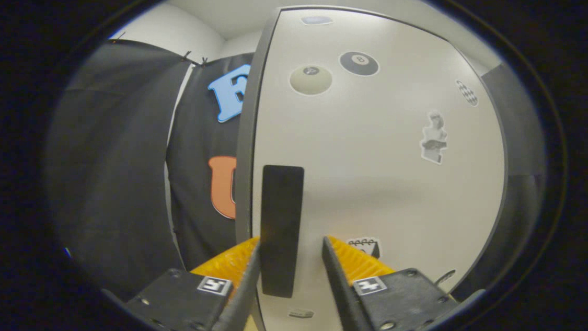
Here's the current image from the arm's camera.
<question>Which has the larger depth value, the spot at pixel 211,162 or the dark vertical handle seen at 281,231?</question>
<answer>the spot at pixel 211,162</answer>
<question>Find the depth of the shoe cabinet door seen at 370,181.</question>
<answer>about 14.8 centimeters</answer>
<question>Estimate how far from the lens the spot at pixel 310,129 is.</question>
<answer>about 15.9 centimeters</answer>
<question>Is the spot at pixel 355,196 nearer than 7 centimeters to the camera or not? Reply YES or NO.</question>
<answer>NO</answer>
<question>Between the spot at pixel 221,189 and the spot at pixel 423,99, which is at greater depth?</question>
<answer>the spot at pixel 221,189</answer>
